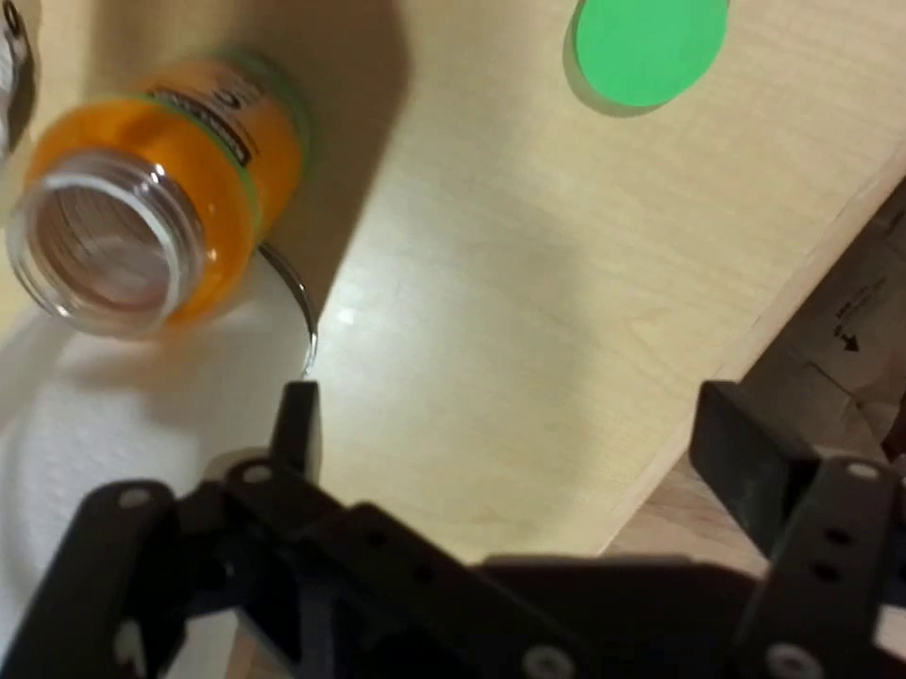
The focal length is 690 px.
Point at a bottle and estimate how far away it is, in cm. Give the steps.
Pixel: (165, 168)
Opposite edges: (119, 97), (210, 307)
Size in the image = √((210 − 119)² + (307 − 97)²) = 229 px
Physical size ≈ 8.1 cm
Distance from the camera = focal length × physical size ÷ size in the image = 690 × 8.1 ÷ 229 = 24.4 cm
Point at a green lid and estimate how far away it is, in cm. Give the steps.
Pixel: (647, 41)
Opposite edges: (575, 53), (716, 53)
Size in the image = 716 − 575 = 141 px
Physical size ≈ 6.5 cm
Distance from the camera = focal length × physical size ÷ size in the image = 690 × 6.5 ÷ 141 = 31.8 cm
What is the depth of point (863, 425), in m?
0.422
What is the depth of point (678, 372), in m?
0.443
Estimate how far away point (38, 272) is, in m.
0.250
